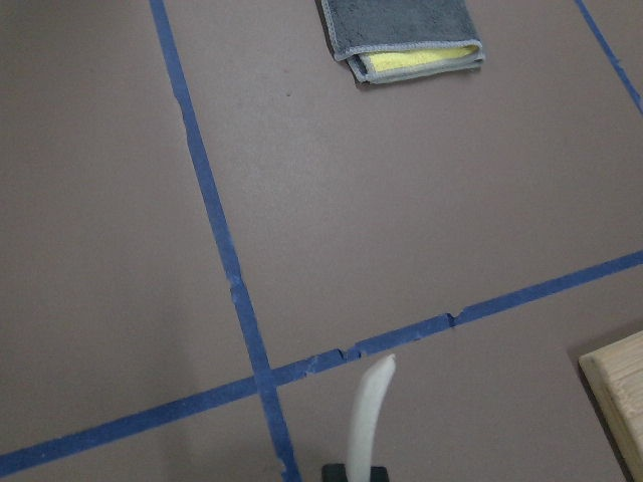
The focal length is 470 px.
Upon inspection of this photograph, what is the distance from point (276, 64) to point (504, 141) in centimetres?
18.8

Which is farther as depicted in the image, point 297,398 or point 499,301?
point 499,301

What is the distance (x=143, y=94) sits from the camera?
0.32m

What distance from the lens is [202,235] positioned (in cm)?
28.9

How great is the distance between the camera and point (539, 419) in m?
0.29

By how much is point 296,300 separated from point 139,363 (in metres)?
0.10

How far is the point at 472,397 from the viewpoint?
0.29 metres

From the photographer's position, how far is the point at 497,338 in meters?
0.31

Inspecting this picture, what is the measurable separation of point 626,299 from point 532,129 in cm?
15.0

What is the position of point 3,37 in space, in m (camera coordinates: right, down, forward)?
(-0.212, -0.137, 0.308)

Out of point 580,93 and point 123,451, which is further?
point 580,93

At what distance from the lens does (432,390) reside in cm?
28.6

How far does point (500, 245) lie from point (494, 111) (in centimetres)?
11.9

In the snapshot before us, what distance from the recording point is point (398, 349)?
29.0 centimetres

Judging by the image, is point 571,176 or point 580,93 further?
point 580,93

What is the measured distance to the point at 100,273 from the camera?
26.8 cm

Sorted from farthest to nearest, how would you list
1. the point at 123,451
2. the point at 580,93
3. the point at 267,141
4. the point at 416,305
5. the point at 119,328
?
the point at 580,93
the point at 267,141
the point at 416,305
the point at 119,328
the point at 123,451

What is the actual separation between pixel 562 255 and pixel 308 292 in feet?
0.64

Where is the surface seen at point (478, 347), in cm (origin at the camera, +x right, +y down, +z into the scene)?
(10.2, 6.8, 30.3)

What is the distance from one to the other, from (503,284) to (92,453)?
26.9cm

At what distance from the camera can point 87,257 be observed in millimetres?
269

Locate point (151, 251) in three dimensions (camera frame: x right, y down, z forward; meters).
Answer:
(-0.102, 0.005, 0.278)

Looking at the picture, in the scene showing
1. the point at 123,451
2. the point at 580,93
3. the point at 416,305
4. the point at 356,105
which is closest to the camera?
the point at 123,451
